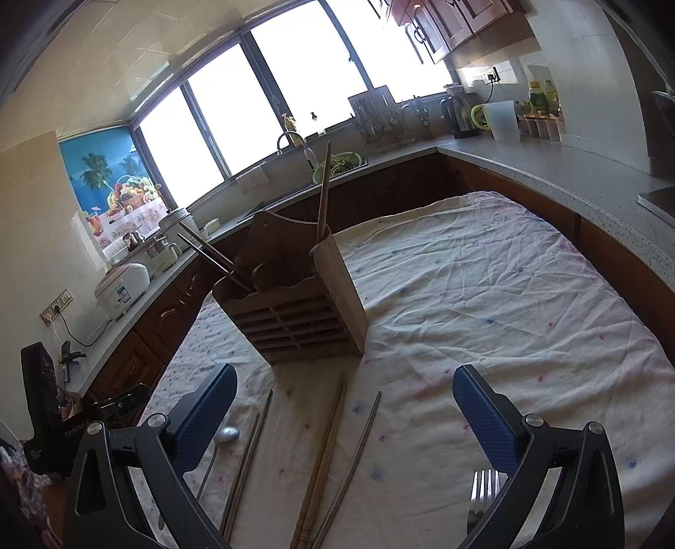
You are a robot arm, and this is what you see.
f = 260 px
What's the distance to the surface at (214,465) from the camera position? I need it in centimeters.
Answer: 23
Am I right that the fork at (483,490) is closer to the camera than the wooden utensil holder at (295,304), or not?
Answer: yes
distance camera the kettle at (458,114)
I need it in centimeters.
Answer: 96
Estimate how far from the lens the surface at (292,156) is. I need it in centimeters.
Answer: 159
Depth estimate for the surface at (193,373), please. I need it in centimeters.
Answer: 40
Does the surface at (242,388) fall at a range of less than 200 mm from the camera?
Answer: no
